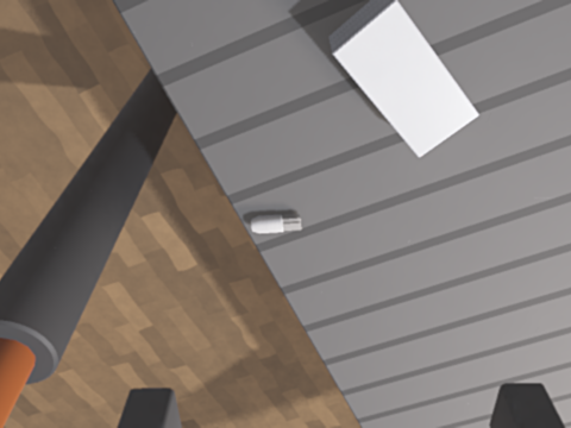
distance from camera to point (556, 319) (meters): 0.50
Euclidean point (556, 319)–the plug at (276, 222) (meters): 0.30
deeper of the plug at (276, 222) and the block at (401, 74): plug
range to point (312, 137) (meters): 0.39
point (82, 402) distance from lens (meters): 1.83
